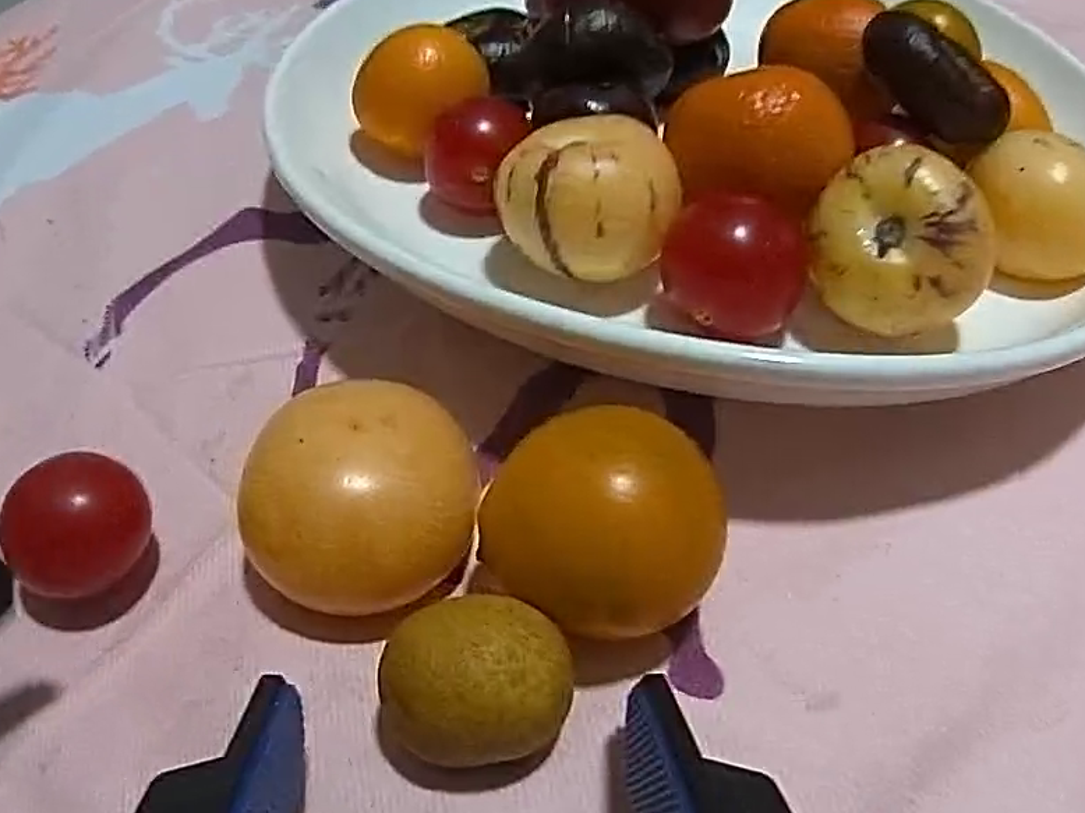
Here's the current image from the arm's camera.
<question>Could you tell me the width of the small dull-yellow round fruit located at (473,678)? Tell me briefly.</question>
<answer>Around 28 mm, I'd say.</answer>
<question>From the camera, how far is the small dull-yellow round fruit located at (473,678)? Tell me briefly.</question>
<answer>Maybe 117 mm.</answer>
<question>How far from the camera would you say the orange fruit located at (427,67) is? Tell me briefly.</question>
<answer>About 202 mm.</answer>
